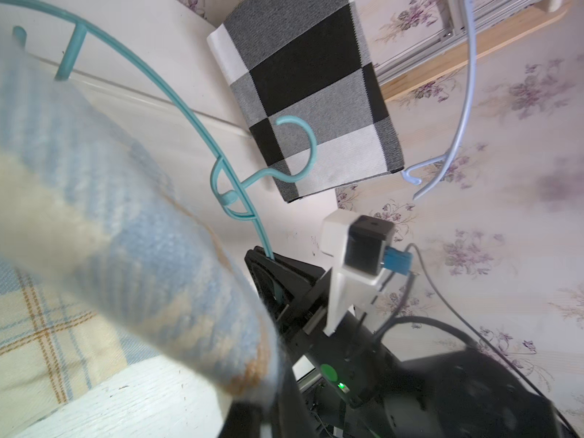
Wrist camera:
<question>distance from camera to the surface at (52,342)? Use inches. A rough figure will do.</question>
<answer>It's 9 in away.</answer>
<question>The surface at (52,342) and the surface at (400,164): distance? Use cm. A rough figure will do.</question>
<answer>That's roughly 48 cm.</answer>
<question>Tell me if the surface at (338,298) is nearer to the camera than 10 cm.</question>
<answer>nope</answer>
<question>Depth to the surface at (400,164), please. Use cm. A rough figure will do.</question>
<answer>I'd estimate 39 cm.</answer>
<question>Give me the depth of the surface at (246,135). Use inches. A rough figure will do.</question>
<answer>It's 20 in away.</answer>
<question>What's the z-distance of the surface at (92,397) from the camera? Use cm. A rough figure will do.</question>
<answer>25 cm, roughly.</answer>
